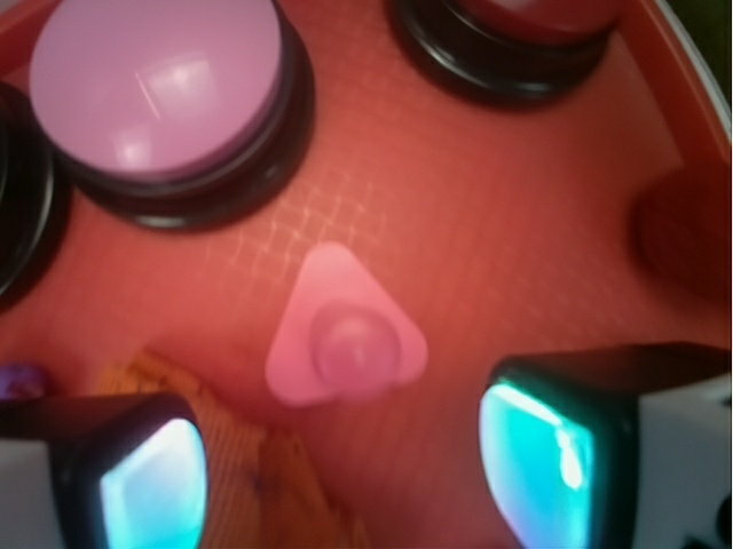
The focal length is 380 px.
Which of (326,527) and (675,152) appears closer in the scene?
(326,527)

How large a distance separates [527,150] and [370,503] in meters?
0.137

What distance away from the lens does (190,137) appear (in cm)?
9.6

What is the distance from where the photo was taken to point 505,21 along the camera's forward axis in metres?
0.108

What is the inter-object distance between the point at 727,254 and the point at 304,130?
139 mm

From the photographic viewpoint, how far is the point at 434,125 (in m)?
0.135

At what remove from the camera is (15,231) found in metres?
0.107

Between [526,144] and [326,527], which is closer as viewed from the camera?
[326,527]

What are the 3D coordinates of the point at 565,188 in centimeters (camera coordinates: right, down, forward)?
(8.1, -3.4, 13.7)

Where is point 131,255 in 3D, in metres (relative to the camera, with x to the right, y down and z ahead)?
(-0.072, -0.008, 0.123)

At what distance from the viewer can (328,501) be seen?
12.0 centimetres

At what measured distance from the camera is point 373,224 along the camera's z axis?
130 mm

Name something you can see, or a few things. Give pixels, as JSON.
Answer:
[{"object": "bolt", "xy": [345, 344]}]

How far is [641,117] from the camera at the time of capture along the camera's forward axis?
144 mm

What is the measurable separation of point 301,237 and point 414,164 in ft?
0.156

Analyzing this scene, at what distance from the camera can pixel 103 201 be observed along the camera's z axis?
110mm

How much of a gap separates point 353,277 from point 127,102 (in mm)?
78

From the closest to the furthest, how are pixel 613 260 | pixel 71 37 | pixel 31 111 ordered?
1. pixel 71 37
2. pixel 31 111
3. pixel 613 260
